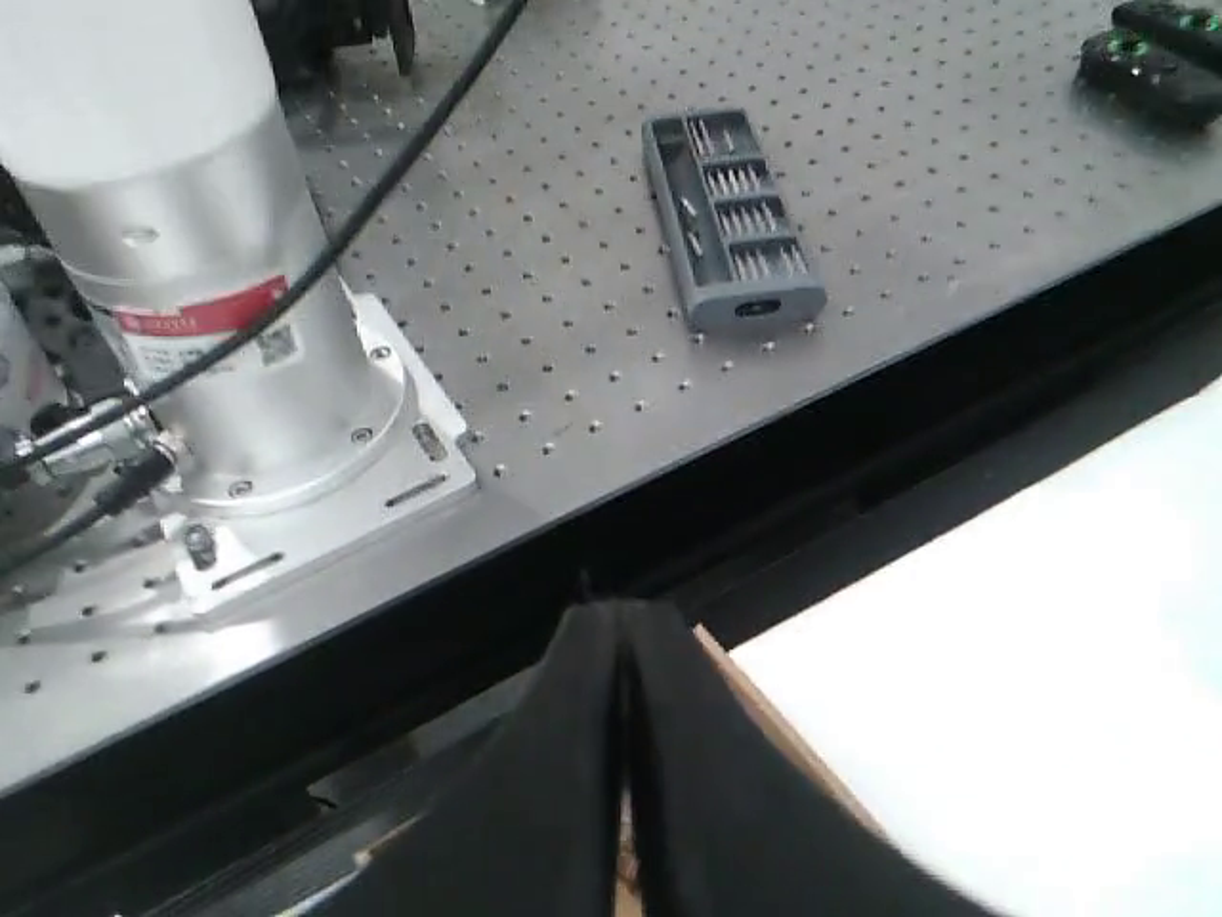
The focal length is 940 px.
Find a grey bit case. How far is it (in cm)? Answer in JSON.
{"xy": [737, 220], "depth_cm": 51.9}
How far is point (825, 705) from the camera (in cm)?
39.7
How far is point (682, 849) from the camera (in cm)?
6.8
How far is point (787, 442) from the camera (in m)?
0.445
